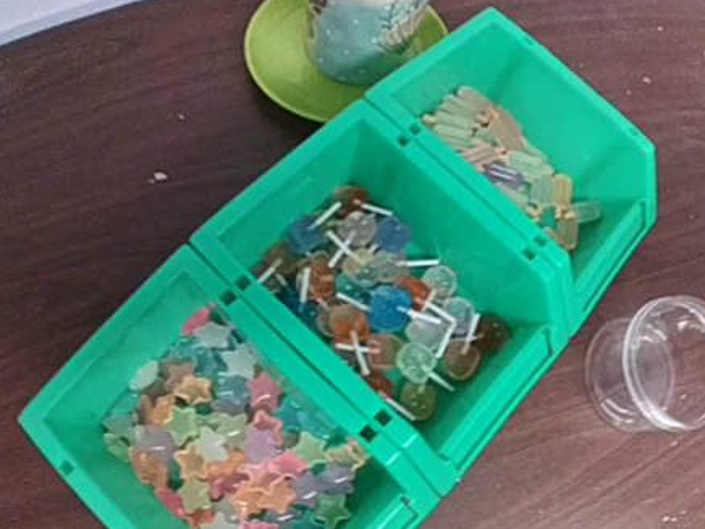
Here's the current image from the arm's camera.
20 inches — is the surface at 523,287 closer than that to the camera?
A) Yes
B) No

A

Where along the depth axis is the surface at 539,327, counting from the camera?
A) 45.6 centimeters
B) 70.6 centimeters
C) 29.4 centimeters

C

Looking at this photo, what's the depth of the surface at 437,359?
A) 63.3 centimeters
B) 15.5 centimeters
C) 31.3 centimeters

C

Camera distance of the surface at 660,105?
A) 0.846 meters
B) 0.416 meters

B

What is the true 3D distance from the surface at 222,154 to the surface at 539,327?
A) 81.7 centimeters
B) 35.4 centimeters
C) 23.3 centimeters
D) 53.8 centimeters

C

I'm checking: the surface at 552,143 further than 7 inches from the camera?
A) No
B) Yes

B

